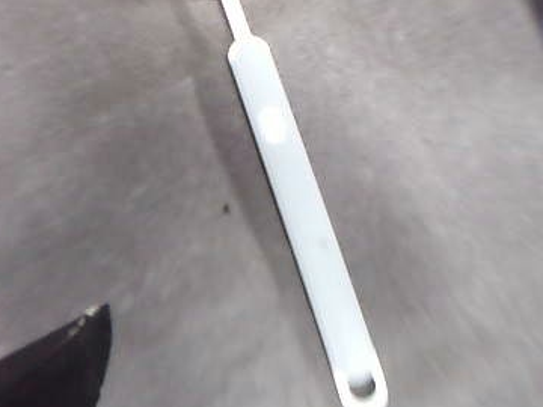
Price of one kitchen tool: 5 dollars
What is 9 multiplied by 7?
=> 63
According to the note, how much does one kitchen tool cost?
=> 5 dollars
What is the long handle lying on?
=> A grey surface
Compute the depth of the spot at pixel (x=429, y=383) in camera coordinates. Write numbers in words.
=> twenty-eight centimetres
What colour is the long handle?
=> The long handle is white.
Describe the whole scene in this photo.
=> A long white handle with a hole near its end lies diagonally across a plain grey surface. Its narrower part runs out of view at the top of the photo. A dark tip, probably part of the gripper, shows at the lower left.
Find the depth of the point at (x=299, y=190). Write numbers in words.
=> thirty centimetres
